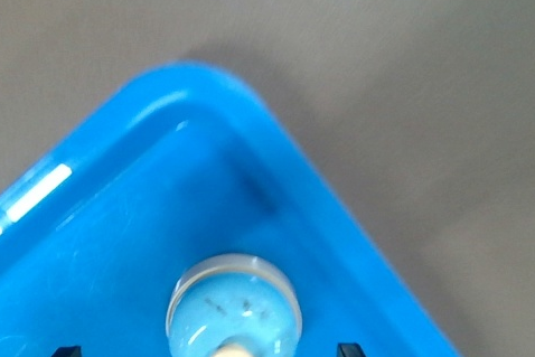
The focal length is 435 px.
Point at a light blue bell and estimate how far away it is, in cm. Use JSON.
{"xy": [236, 322], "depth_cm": 18.2}
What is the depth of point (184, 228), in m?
0.206
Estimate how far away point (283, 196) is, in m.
0.172
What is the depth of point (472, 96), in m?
0.193
